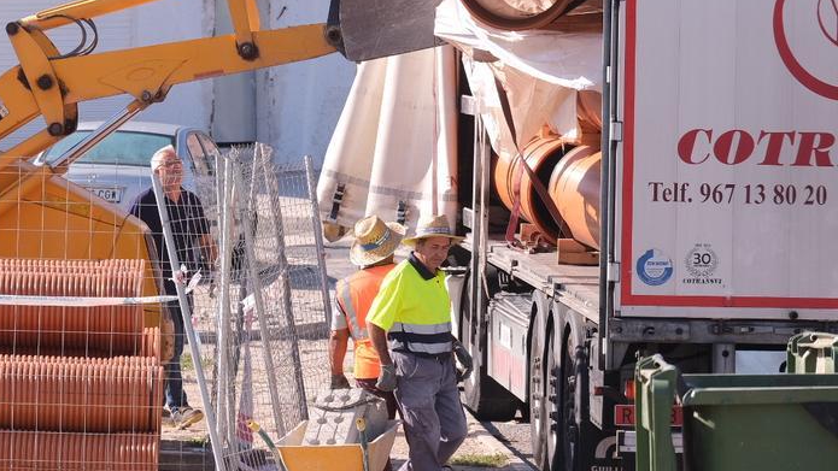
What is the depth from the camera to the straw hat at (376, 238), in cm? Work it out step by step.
Edges: (352, 235), (403, 235)
Real size across the line of sight ≈ 28.6 cm
Size in the image = 403 - 352 = 51 px
Focal length ≈ 3410 px
Depth = focal length × real size / size in the image = 3410 × 28.6 / 51 = 1912.3 cm
